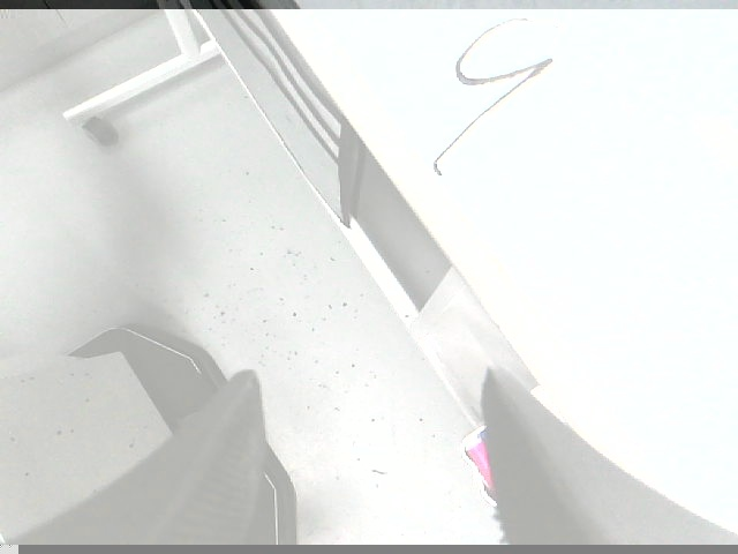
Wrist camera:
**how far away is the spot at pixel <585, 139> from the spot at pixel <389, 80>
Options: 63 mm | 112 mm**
112 mm

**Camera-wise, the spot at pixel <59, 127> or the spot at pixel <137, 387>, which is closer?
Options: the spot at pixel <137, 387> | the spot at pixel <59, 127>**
the spot at pixel <137, 387>

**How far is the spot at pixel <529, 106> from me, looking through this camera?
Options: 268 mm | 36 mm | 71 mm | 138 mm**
268 mm

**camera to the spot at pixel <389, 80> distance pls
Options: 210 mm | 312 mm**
312 mm

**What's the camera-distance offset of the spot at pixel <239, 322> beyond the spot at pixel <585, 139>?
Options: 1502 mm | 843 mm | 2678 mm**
843 mm

